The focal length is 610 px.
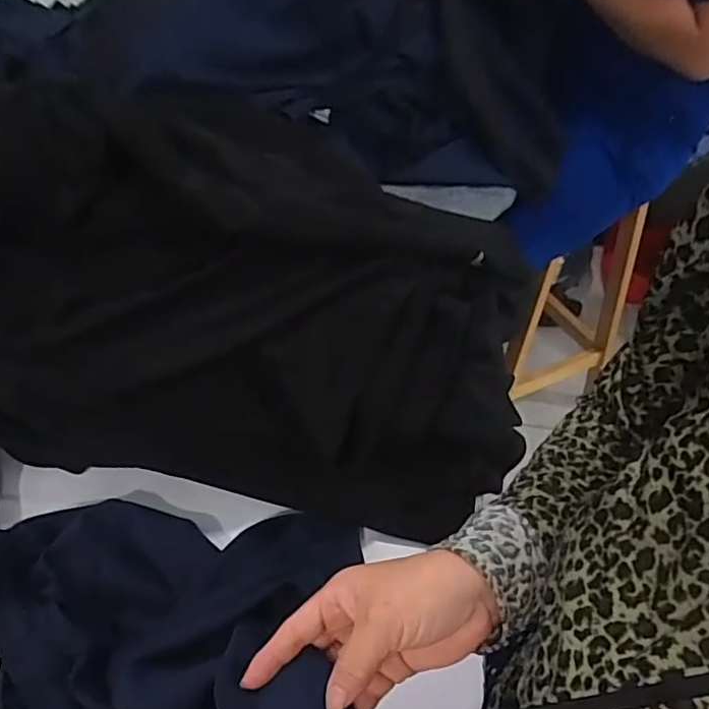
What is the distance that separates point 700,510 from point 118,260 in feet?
1.36

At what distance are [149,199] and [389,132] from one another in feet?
1.42

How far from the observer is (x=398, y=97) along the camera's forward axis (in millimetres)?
841

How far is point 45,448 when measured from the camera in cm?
53.6

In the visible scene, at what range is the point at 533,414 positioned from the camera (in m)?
1.62

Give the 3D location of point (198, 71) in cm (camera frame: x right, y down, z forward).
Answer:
(-16.4, -27.9, 69.6)

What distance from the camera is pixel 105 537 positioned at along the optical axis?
46.4 centimetres

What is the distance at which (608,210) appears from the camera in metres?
1.08

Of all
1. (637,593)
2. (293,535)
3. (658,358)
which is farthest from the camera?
(293,535)

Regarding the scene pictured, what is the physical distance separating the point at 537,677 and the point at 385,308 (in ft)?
1.03

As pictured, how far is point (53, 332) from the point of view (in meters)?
0.46

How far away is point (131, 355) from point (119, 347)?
0.42 inches

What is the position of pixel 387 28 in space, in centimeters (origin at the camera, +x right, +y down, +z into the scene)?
(3.7, -37.9, 83.6)

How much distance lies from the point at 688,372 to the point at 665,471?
0.189 ft

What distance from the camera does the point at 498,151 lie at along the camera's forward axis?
91.8cm

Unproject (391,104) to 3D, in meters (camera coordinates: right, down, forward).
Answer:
(0.043, -0.294, 0.832)

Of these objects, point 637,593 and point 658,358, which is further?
point 658,358

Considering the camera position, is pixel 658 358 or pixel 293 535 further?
pixel 293 535

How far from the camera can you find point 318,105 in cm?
75.0

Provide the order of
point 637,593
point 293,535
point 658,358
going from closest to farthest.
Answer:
1. point 637,593
2. point 658,358
3. point 293,535

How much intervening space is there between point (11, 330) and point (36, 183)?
0.349ft

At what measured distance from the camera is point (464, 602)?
0.996 feet
